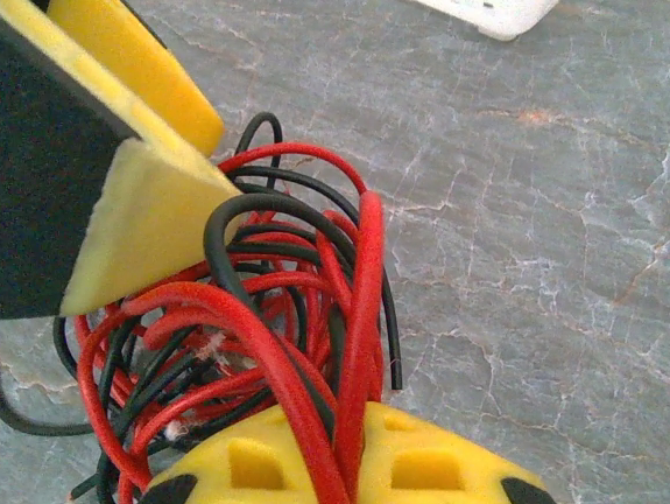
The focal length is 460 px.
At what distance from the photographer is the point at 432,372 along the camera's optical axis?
160mm

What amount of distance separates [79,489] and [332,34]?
9.92 inches

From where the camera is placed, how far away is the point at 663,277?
0.17 meters

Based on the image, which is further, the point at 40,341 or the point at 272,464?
the point at 40,341

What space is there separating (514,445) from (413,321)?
0.05 meters

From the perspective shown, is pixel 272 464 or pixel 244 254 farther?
pixel 244 254

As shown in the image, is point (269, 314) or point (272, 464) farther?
point (269, 314)

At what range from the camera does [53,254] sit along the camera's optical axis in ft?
0.24

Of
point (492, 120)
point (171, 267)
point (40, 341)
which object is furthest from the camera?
point (492, 120)

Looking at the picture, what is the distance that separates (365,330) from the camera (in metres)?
0.07

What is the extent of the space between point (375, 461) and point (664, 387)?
0.14 meters

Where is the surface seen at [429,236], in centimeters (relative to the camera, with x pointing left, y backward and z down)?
(-4.0, -19.0, -0.7)

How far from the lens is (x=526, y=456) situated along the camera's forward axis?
0.470 ft

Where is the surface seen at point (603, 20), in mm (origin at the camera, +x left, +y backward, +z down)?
(-157, -261, -136)

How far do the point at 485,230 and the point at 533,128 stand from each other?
67mm

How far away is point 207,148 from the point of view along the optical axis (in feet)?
0.52

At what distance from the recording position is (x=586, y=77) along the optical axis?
23.5cm

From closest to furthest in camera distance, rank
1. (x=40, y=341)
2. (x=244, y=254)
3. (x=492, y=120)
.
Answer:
(x=244, y=254), (x=40, y=341), (x=492, y=120)

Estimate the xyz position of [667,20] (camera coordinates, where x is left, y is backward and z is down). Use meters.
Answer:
(-0.192, -0.256, -0.134)

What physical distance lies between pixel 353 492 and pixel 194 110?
128mm

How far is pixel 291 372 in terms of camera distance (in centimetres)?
6.4

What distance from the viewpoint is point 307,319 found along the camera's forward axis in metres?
0.15

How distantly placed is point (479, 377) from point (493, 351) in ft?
0.04
